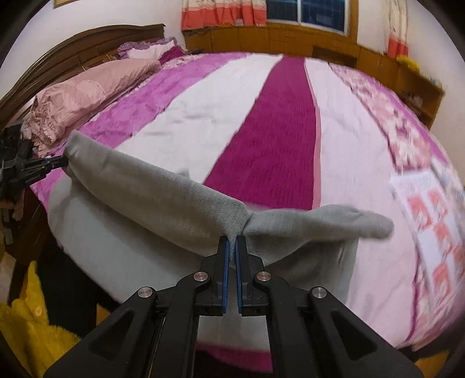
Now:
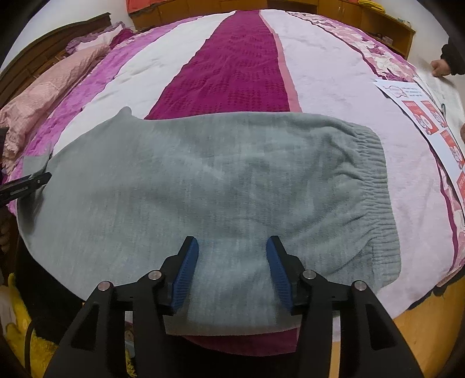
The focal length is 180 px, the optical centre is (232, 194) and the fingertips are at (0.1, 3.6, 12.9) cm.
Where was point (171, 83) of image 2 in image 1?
[223, 155]
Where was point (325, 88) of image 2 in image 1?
[346, 191]
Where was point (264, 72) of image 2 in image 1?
[301, 167]
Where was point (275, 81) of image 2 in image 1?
[308, 180]
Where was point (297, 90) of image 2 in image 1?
[322, 193]
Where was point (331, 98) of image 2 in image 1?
[347, 204]
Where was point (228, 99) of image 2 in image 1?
[270, 194]
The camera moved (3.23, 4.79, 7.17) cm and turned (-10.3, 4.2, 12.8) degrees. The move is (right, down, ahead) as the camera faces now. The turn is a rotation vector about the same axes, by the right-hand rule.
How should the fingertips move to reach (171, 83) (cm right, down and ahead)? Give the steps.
Same point in image 1: (223, 155)
Lens distortion: too large to triangulate
Estimated depth ≈ 22.1 cm
Right of the camera ≈ -9.2 cm
Down from the camera ≈ -16.7 cm
Offset = (right, down, depth) - fingertips = (-9.2, -16.7, 22.1) - (0.1, 3.6, 12.9) = (-9.3, -20.3, 9.2) cm
Between the fingers? no
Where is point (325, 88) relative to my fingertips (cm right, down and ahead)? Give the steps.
Same point in image 1: (346, 191)
Lens distortion: too large to triangulate
Estimated depth ≈ 17.3 cm
Right of the camera ≈ 11.6 cm
Down from the camera ≈ -13.3 cm
Offset = (right, down, depth) - fingertips = (11.6, -13.3, 17.3) - (0.1, 3.6, 12.9) = (11.5, -16.9, 4.4) cm
Between the fingers? no
